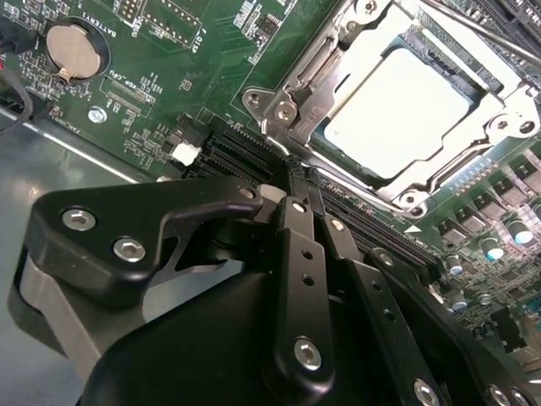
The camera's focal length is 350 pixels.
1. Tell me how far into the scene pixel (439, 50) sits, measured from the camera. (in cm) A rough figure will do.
12 cm
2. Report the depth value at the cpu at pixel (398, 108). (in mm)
130 mm
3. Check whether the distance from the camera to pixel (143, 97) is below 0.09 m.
no
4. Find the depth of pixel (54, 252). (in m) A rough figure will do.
0.07 m
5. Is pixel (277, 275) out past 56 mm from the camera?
yes
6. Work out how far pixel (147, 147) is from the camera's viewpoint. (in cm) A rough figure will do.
16 cm
